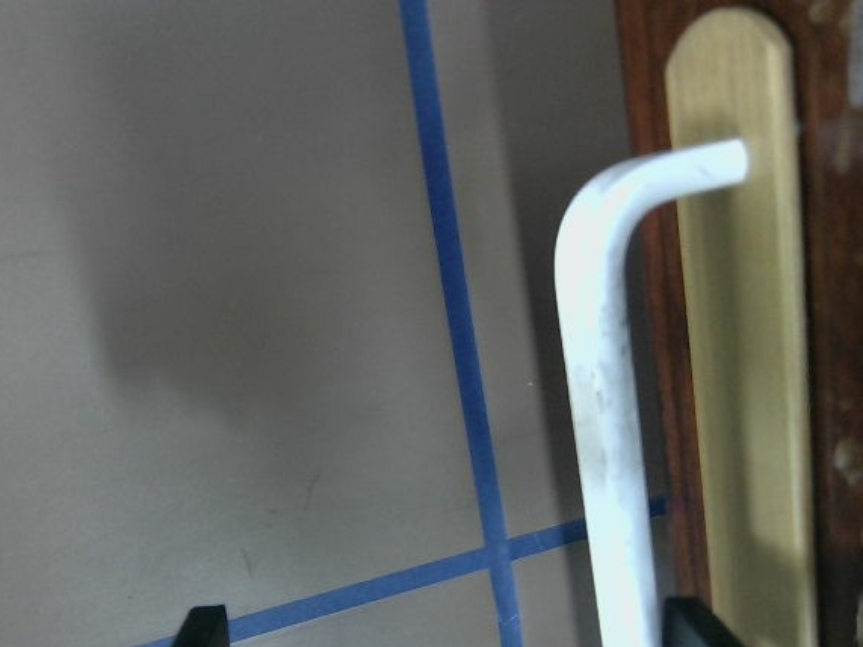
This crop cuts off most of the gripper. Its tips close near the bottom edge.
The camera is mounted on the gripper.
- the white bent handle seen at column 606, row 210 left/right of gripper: right
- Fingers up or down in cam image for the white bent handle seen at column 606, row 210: up
